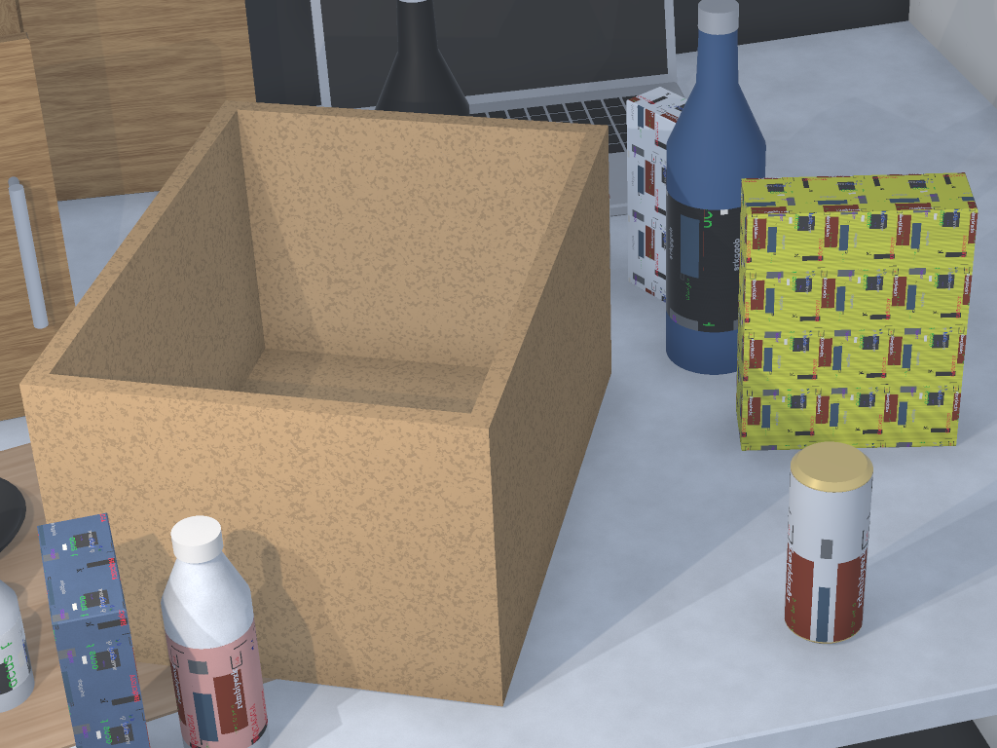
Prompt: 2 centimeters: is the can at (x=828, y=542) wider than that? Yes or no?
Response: Yes

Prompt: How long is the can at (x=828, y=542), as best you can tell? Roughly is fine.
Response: 14 centimeters

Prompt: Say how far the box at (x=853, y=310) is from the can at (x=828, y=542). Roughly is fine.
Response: 23 centimeters

